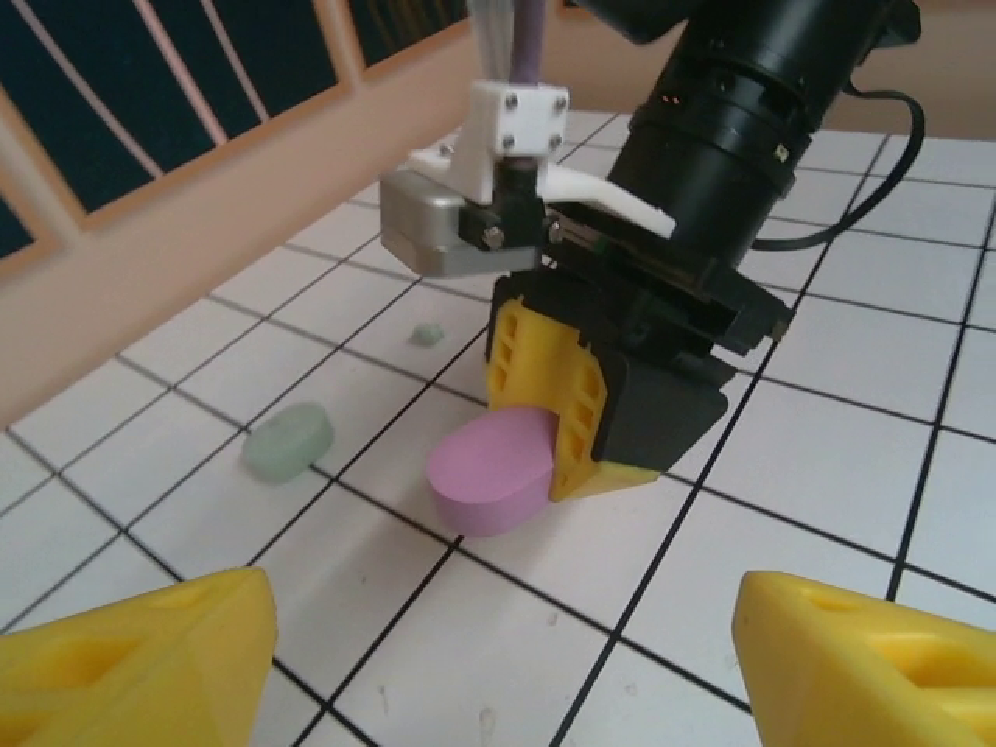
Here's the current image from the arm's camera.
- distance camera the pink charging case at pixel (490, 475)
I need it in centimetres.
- 22.0 centimetres
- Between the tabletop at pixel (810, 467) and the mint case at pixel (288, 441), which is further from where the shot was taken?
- the mint case
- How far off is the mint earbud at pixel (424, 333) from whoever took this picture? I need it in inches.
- 18.8 inches
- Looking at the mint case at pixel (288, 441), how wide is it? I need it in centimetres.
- 4.2 centimetres
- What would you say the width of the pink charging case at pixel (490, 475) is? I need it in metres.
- 0.046 metres
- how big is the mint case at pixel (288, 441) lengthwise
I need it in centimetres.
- 6.1 centimetres
